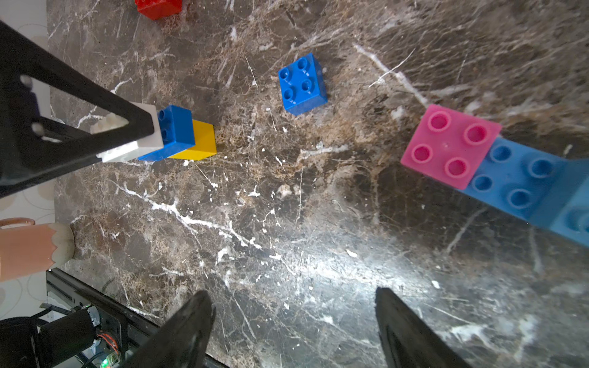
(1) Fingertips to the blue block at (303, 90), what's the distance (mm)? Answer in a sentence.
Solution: The separation between the fingertips and the blue block at (303, 90) measures 132 millimeters.
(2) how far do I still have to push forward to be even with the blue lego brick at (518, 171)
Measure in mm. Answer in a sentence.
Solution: Counting only the direction the gripper points, the blue lego brick at (518, 171) is ahead of the jaw tips by 35 millimeters.
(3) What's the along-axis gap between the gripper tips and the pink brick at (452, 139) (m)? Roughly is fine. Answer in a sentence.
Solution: The forward distance from the fingertips along the approach axis to the pink brick at (452, 139) is 0.04 meters.
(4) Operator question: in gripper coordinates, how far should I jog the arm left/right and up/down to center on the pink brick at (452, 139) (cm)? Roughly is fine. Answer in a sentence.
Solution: To line the gripper up with the pink brick at (452, 139) in its own frame, it should move 8 centimeters to the right and 6 centimeters up.
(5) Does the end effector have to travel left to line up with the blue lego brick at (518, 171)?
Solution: nope
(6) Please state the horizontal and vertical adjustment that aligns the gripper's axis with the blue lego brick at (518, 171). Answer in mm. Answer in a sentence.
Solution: The sideways and vertical offset from the gripper's axis to the blue lego brick at (518, 171) is 114 millimeters to the right and 46 millimeters up.
